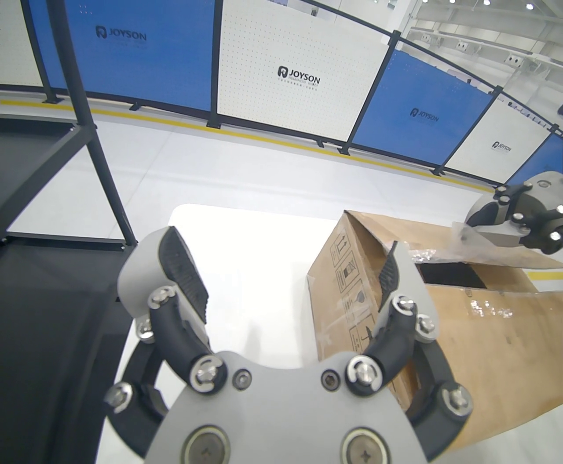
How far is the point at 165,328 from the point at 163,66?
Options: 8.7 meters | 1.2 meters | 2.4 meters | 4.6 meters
2.4 meters
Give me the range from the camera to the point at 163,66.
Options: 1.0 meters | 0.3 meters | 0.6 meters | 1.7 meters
1.7 meters
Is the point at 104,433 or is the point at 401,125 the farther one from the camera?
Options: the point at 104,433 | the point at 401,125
the point at 401,125
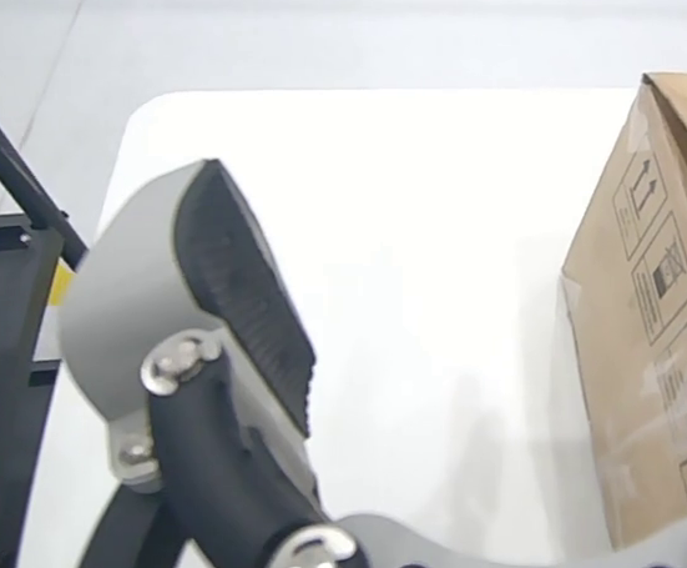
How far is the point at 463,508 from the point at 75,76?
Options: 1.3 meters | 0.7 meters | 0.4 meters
1.3 meters
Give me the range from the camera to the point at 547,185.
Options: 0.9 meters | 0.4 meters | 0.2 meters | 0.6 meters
0.4 meters
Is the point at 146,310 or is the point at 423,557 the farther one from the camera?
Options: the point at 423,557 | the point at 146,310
the point at 146,310
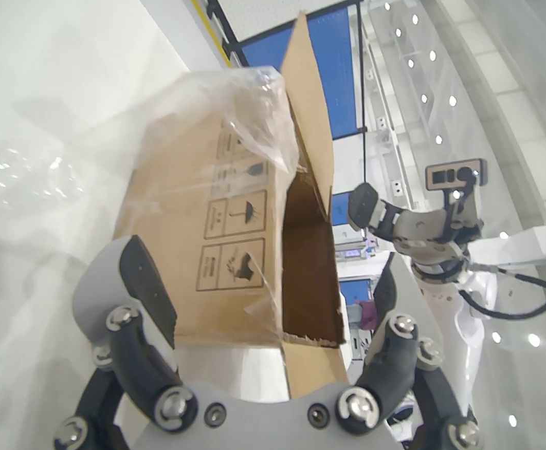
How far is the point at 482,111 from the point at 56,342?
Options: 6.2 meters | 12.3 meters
6.2 meters
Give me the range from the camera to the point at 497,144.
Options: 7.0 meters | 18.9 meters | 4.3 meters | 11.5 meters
4.3 meters
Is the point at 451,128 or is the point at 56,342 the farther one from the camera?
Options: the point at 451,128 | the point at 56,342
the point at 451,128
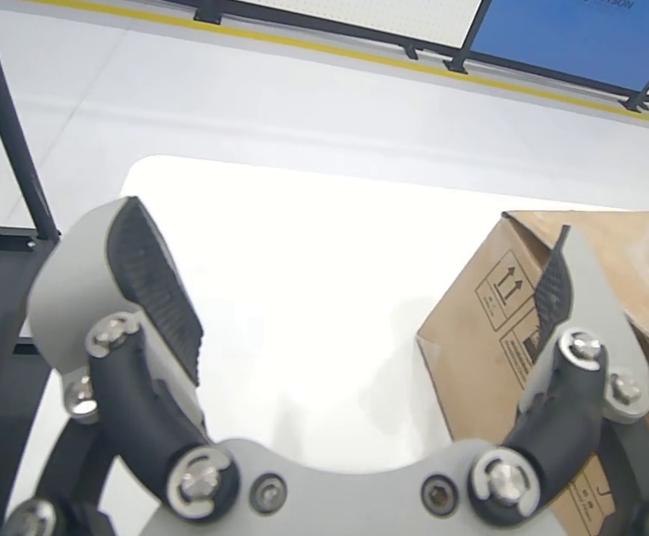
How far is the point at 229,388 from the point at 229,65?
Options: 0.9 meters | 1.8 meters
1.8 meters
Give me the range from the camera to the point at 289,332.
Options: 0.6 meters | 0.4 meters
0.4 meters
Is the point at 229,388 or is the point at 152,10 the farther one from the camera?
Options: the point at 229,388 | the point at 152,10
the point at 152,10
